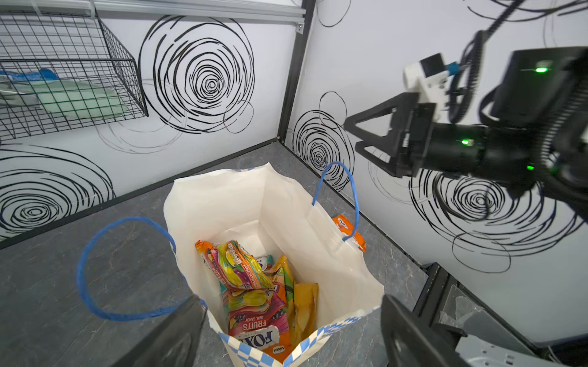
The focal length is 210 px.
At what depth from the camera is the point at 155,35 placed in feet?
1.450

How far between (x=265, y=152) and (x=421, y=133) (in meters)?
0.646

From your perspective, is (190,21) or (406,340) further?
(190,21)

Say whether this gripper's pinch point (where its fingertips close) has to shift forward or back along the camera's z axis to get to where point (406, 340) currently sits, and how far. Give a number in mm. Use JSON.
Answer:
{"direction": "back", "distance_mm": 22}

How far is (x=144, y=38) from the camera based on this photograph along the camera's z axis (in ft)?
1.425

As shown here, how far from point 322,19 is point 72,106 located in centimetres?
64.7

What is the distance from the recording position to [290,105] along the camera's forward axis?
0.834 meters

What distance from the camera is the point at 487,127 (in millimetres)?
234

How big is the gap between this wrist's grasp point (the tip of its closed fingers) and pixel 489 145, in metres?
0.270

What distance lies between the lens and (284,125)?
2.941ft

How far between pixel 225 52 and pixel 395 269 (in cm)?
75.5

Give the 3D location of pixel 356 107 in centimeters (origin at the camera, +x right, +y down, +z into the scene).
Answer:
(20.4, -23.6, 65.2)

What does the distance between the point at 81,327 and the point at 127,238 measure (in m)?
0.175

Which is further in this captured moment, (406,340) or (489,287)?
(489,287)

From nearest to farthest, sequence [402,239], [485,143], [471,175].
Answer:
1. [485,143]
2. [471,175]
3. [402,239]

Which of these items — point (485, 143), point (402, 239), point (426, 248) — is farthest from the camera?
point (402, 239)

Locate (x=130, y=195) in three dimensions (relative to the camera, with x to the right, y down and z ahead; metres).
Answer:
(-0.467, 0.023, 0.591)

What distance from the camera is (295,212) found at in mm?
385

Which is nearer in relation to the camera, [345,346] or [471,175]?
[471,175]

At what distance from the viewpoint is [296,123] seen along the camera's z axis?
0.865 metres

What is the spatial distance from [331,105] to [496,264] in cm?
62.8

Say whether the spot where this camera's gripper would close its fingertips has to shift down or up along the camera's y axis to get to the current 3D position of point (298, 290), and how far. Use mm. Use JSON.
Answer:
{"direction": "down", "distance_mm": 151}

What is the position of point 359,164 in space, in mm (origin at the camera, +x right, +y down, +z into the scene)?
(236, -72, 719)

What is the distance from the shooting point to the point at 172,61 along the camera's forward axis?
0.494 meters

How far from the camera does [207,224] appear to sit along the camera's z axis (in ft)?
1.365

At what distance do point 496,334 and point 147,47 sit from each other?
108.0 cm

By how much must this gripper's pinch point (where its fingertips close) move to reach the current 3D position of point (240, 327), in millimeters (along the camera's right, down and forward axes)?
(-98, 202, 299)
